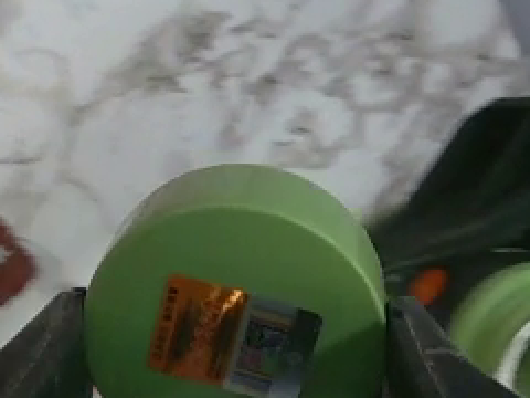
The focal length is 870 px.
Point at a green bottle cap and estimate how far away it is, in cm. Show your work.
Location: (237, 301)
Endpoints: (87, 317), (383, 317)
Span in pixels = 383 - 87 = 296 px
Real span ≈ 4.6 cm
Depth = focal length * real span / span in pixels = 870 * 4.6 / 296 = 13.5 cm
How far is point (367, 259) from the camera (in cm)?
14.0
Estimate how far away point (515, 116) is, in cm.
28.3
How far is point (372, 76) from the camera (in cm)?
62.1
